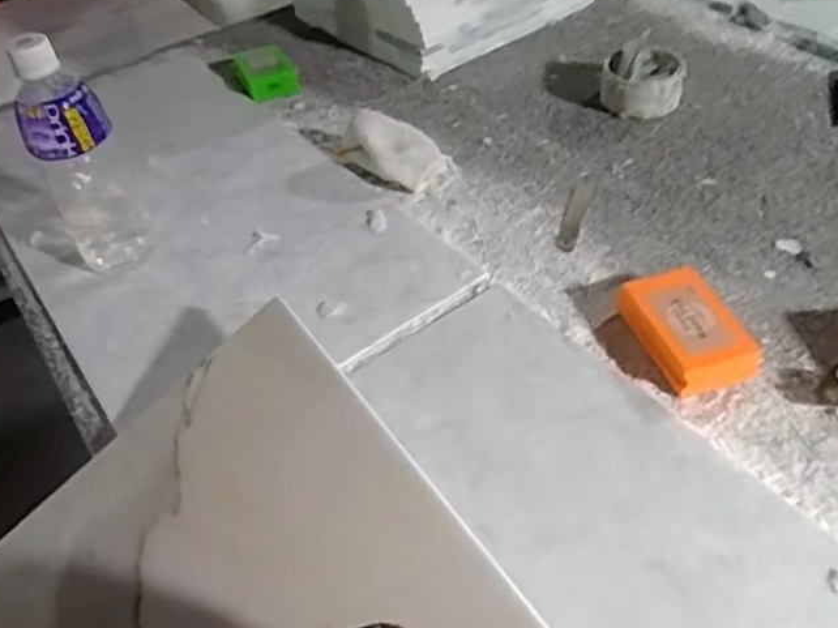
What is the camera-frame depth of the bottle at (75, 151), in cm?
62.2
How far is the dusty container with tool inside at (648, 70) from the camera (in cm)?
80.4
